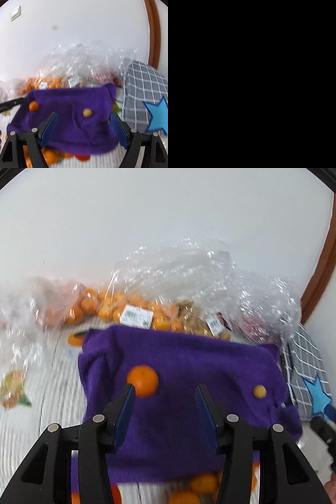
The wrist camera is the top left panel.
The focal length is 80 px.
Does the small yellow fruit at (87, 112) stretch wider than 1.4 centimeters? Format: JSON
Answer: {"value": true}
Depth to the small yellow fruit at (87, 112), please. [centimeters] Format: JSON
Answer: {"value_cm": 22.9}
